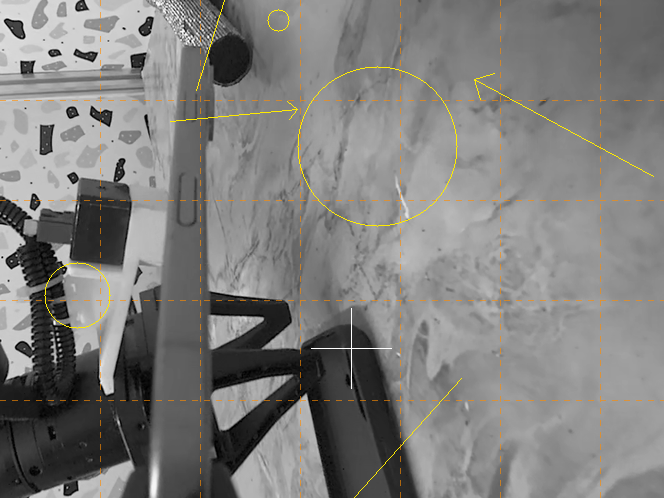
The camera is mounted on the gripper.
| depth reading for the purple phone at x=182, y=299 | 7.7 centimeters. |
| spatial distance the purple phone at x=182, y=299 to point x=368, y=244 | 18.9 centimeters. |
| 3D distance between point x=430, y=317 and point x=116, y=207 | 13.3 centimeters. |
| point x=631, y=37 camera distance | 14.8 centimeters. |
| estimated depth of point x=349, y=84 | 25.9 centimeters. |
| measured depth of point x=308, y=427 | 34.9 centimeters. |
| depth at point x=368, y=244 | 26.3 centimeters. |
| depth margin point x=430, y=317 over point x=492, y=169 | 3.8 centimeters. |
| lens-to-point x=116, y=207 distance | 20.8 centimeters. |
